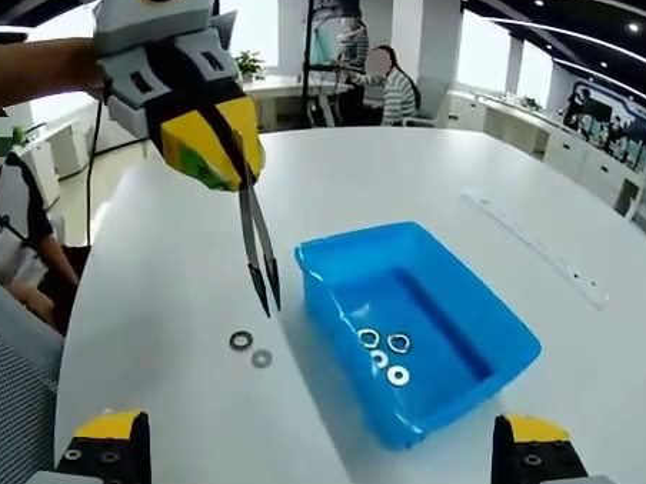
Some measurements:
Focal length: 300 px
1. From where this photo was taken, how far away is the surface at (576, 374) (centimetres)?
18.6cm.
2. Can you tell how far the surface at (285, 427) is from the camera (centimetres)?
16.6cm.
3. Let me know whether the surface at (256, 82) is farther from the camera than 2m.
Yes.
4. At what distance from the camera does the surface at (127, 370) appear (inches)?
7.4in.
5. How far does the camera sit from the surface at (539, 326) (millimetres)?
237mm.
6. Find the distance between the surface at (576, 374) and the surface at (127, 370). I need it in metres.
0.396m.
